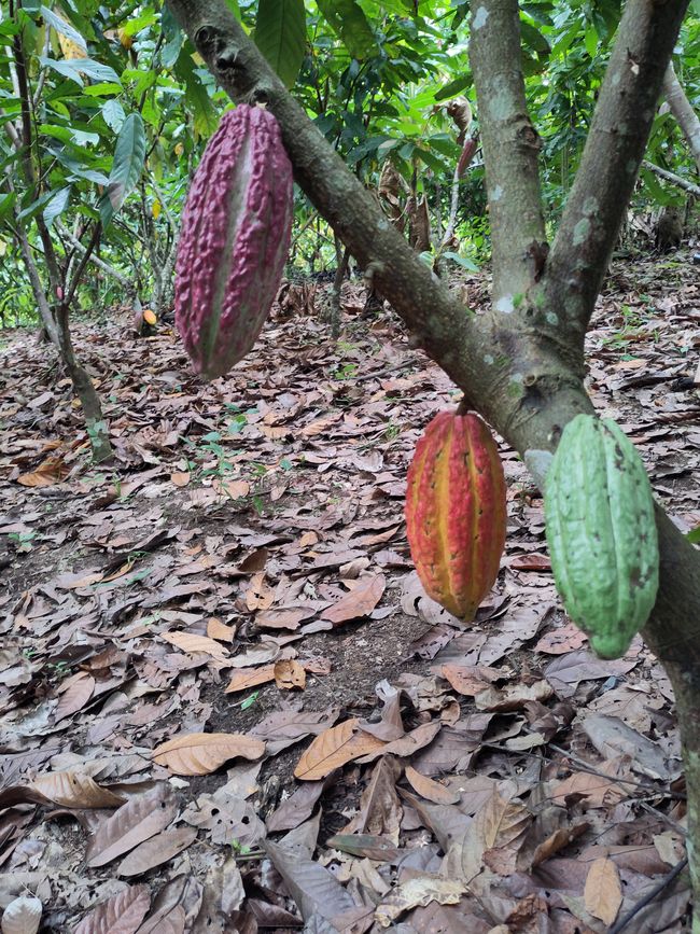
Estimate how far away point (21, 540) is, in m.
2.408
